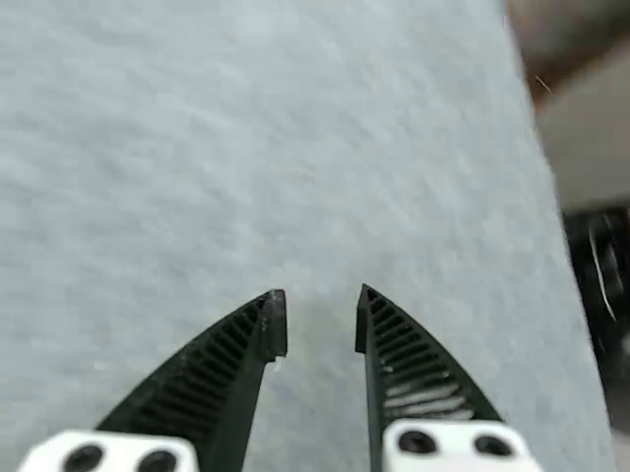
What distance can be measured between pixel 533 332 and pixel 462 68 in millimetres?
180

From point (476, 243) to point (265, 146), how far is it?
0.15 m

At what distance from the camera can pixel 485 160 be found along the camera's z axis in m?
0.29

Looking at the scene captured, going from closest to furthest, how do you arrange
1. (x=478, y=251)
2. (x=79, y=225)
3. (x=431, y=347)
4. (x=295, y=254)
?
(x=431, y=347) < (x=79, y=225) < (x=295, y=254) < (x=478, y=251)

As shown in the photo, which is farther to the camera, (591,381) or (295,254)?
(591,381)

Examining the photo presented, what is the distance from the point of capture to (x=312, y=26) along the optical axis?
0.820 ft

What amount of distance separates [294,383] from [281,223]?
8.5cm

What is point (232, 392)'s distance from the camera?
0.09 meters

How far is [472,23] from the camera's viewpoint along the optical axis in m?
0.30

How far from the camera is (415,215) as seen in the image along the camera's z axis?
270 millimetres

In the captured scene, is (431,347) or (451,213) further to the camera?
(451,213)

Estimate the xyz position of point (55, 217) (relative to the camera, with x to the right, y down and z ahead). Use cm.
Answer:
(-11.0, -0.5, 19.8)

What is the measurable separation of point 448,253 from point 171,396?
22.3cm

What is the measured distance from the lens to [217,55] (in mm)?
229

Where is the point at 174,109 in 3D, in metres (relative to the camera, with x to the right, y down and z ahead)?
(-0.063, -0.059, 0.219)

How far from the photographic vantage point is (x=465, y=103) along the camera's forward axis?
11.38 inches

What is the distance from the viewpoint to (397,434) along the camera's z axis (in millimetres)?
75

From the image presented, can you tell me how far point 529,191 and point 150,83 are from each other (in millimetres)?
249

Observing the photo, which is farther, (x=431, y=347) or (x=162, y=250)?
(x=162, y=250)

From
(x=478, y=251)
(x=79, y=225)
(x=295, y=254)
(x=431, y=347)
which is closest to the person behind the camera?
(x=431, y=347)

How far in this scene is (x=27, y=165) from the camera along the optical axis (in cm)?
19.5

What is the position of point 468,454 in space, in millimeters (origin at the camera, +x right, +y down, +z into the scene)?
(26, 36, 72)
